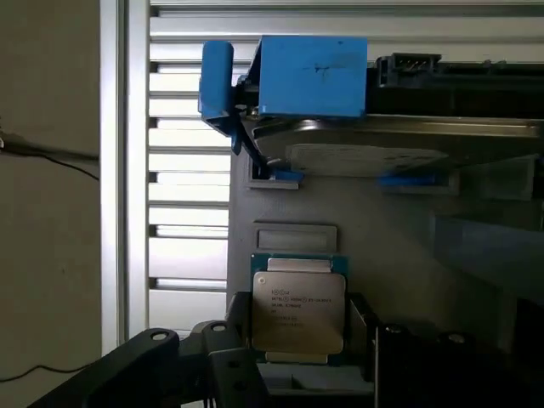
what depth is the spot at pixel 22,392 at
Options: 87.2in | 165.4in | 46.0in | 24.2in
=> 46.0in
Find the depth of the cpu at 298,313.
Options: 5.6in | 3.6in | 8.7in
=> 5.6in
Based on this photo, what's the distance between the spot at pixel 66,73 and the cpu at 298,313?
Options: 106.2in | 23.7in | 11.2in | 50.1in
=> 50.1in
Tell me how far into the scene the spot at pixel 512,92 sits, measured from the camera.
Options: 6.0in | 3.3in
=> 3.3in
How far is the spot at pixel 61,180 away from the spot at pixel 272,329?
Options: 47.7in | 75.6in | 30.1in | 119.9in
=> 47.7in
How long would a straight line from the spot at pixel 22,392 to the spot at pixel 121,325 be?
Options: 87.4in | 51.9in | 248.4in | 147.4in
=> 51.9in
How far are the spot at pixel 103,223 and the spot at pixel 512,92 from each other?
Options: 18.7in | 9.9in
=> 9.9in
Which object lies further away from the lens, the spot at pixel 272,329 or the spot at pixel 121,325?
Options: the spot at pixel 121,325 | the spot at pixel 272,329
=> the spot at pixel 121,325
